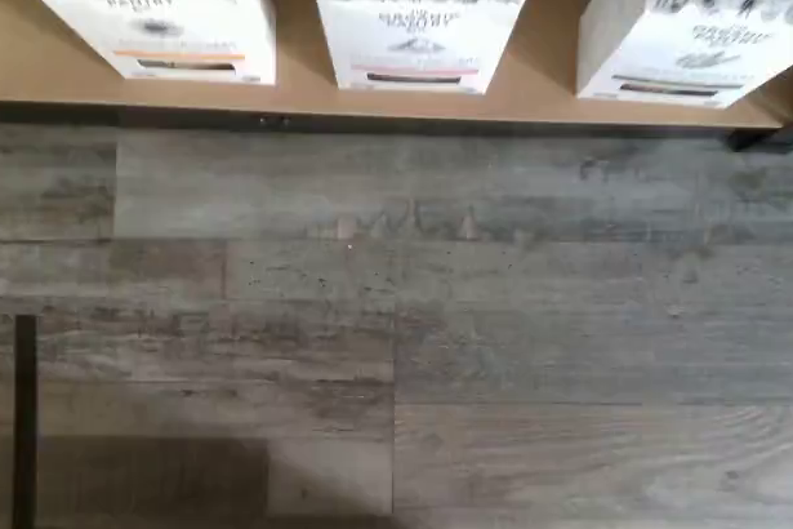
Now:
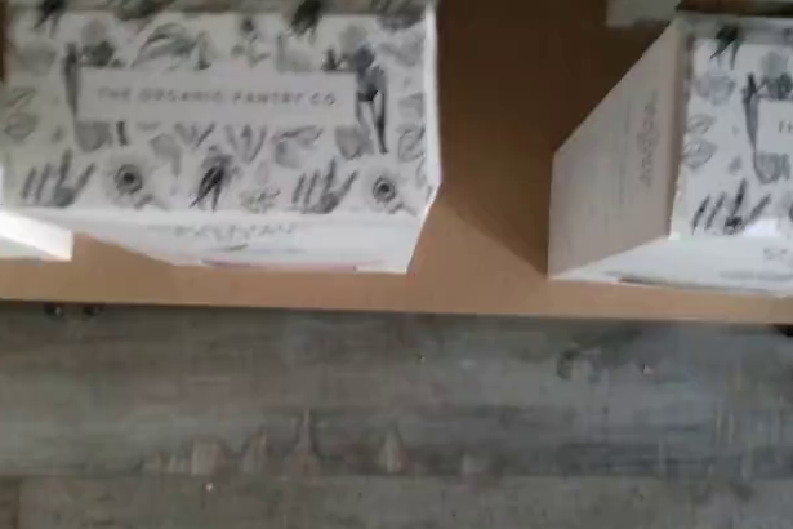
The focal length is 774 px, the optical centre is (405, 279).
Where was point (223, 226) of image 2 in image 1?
[419, 13]
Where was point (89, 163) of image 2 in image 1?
out of view
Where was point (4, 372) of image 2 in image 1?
[214, 171]
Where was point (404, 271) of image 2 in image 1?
[483, 92]
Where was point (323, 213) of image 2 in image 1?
[473, 2]
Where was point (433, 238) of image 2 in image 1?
[503, 70]
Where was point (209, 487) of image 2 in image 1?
[350, 246]
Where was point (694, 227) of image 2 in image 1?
[656, 8]
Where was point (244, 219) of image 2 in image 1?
[432, 7]
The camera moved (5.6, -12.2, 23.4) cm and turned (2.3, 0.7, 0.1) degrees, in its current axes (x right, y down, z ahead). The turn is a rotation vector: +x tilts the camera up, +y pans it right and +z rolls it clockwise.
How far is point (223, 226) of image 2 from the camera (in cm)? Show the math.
Match in image 1: (419, 13)
Lens distortion: small
Without the rotation = (419, 13) rotated by (-2.3, -0.7, -0.1) degrees = (409, 47)
Disparity in x = 409 - 223 = 186 px
Pixels from centre = 409 - 405 = 4 px
Depth = (focal length × move right - pixels from centre × move ahead) / disparity = (774 × 5.6 - 4 × 23.4) / 186 = (4334.4 - 93.6) / 186 = 4240.8 / 186 = 22.8 cm
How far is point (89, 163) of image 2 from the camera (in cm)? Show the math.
Match in image 1: out of view, so can't triangulate
Depth by eye ≈ 21.7 cm
